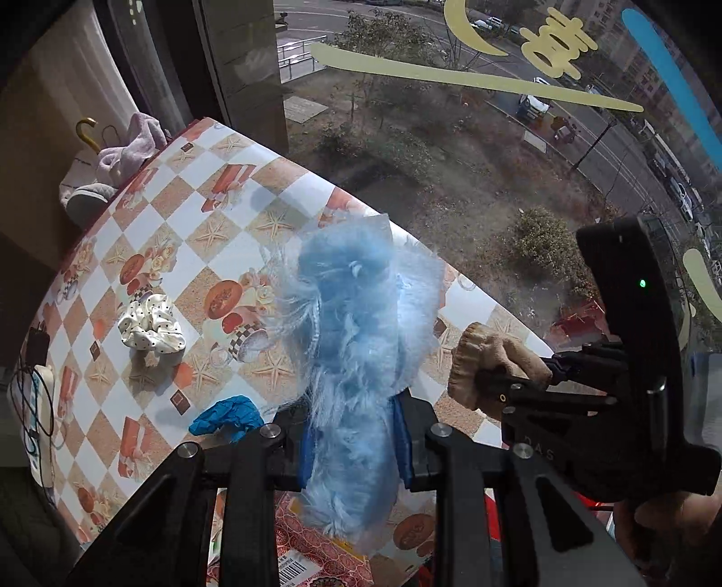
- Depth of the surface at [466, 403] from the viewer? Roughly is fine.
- 19 centimetres.
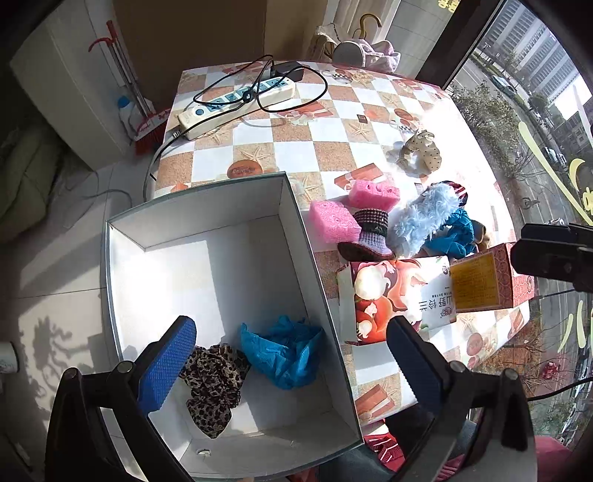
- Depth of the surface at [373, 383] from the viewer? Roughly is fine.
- 26 centimetres.
